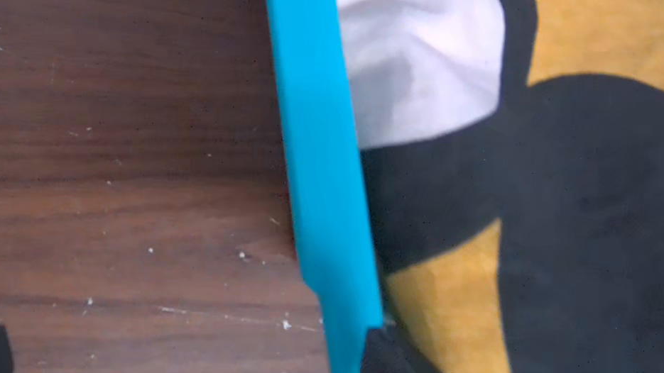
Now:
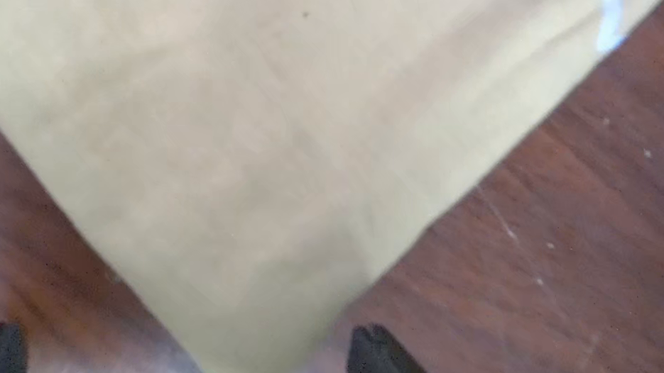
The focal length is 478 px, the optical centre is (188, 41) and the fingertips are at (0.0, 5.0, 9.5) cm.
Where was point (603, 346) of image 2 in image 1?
[61, 67]
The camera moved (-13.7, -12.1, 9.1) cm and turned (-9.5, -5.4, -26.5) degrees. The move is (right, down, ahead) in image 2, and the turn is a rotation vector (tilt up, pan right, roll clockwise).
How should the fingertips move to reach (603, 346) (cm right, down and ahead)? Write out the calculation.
Same point in image 1: (61, 67)
Lens distortion: small
Without the rotation = (61, 67) rotated by (9.5, 5.4, 26.5) degrees = (125, -59)
Parallax in x = 125 - 603 = -478 px
Pixels from centre = 125 - 188 = -63 px
Depth = (focal length * move right - pixels from centre * move ahead) / parallax = (478 * (-13.7) - (-63) * 9.1) / (-478) = (-6548.6 - (-573.3)) / (-478) = -5975.3 / (-478) = 12.5 cm
Right of the camera: about 11.0 cm
Down from the camera: about 7.5 cm
From the fingertips = (right, down, depth) - fingertips = (11.0, 7.5, 12.5) - (0.0, 5.0, 9.5) = (11.0, 2.5, 3.0) cm
Would closing now pinch that exact spot? no
